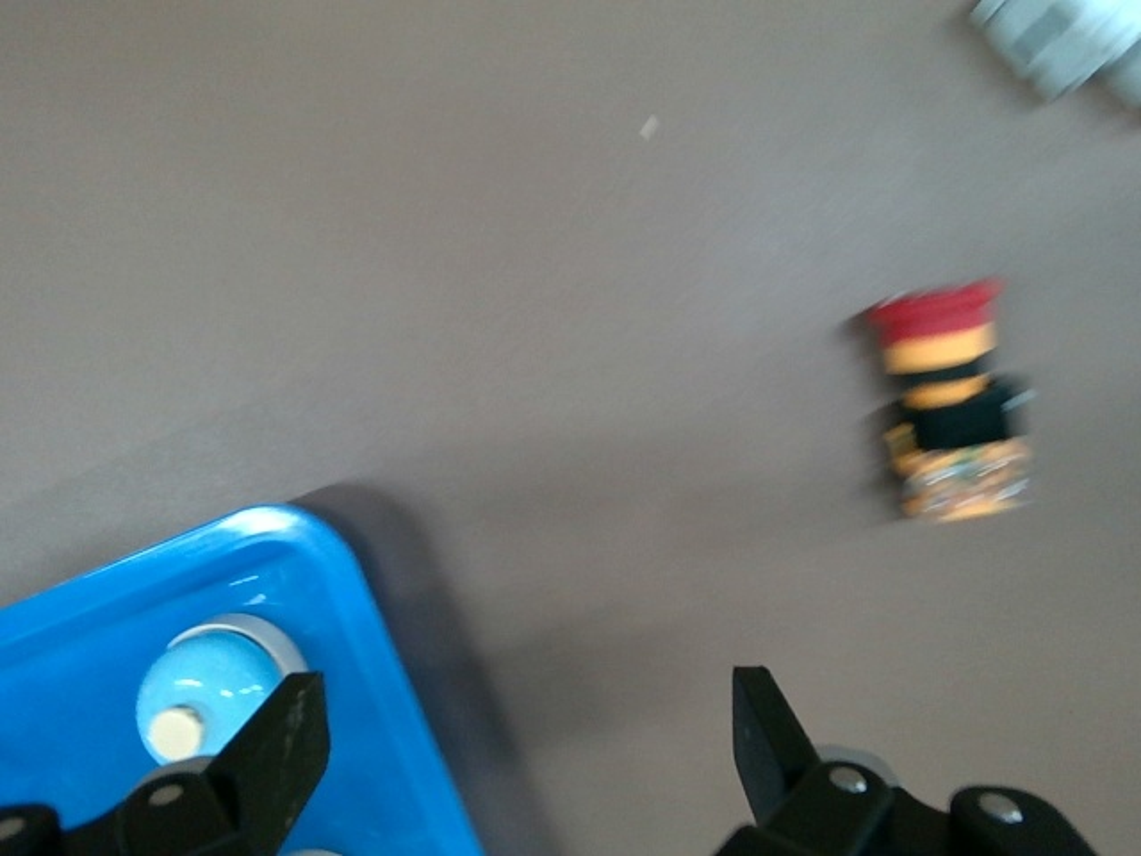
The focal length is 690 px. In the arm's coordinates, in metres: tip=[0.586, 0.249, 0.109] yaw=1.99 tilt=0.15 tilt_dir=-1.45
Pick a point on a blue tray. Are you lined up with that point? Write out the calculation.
Blue tray: pixel (81, 642)
Spot straight below the gripper: (587, 557)
Offset right in the picture ≈ -0.229 m
Offset up in the picture ≈ -0.044 m
Picture right, in the arm's axes = (cos(yaw), sin(yaw)) = (cos(1.99), sin(1.99)) = (-0.407, 0.913)
Picture up, in the arm's axes = (-sin(yaw), cos(yaw)) = (-0.913, -0.407)
Move = offset right × picture right + offset up × picture up = -0.229 × (-0.407, 0.913) + (-0.044) × (-0.913, -0.407) = (0.133, -0.191) m
Target = tip + move = (0.586, 0.249) + (0.133, -0.191) = (0.719, 0.058) m
Distance to move = √(0.133² + (-0.191)²) = 0.233 m
Lined up (within 0.02 m)? 0.233 ≥ 0.02, so no
